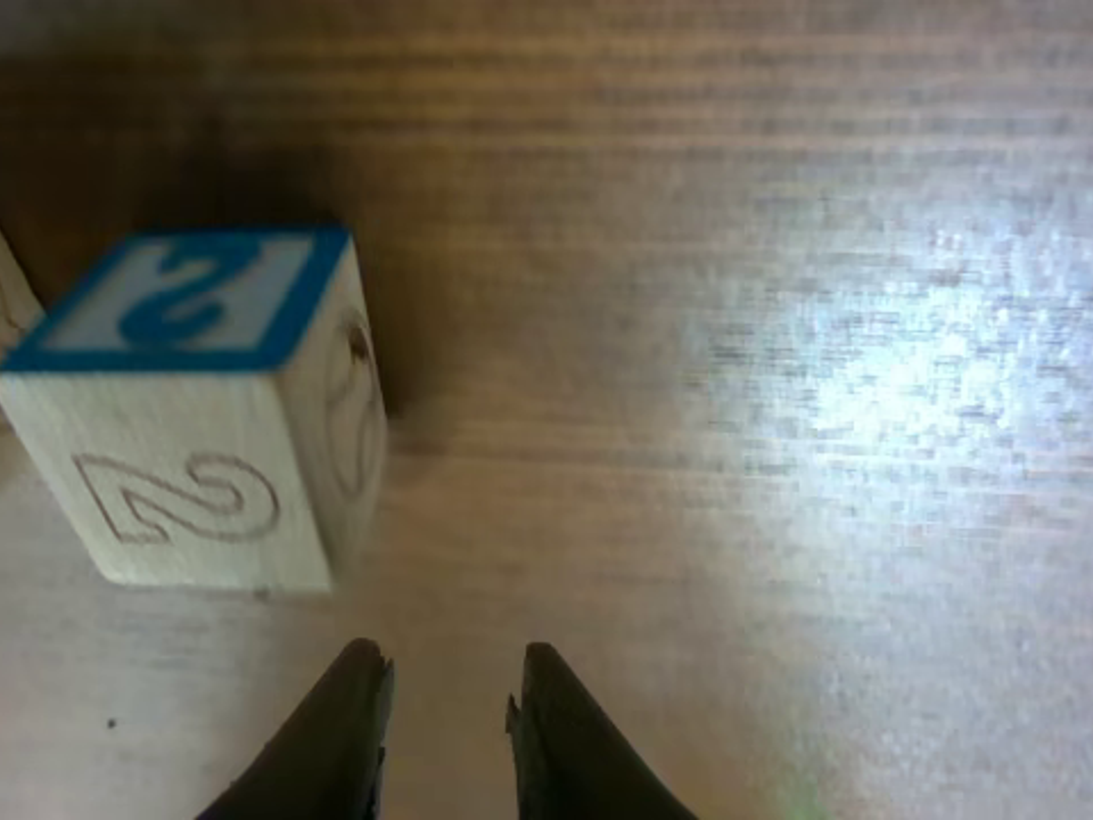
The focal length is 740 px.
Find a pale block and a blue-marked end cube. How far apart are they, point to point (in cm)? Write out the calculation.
Pale block: pixel (187, 388), depth: about 6.5 cm
Blue-marked end cube: pixel (196, 299), depth: about 7.5 cm
Offset in the image plane: about 1.0 cm
Depth offset = 7.5 - 6.5 = 1.0 cm
Distance = sqrt(offset in the image plane^2 + depth offset^2) = sqrt(1.0^2 + 1.0^2) = 1.4 cm
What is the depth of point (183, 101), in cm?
7.9
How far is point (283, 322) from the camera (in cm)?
7.1
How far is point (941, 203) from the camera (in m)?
0.077
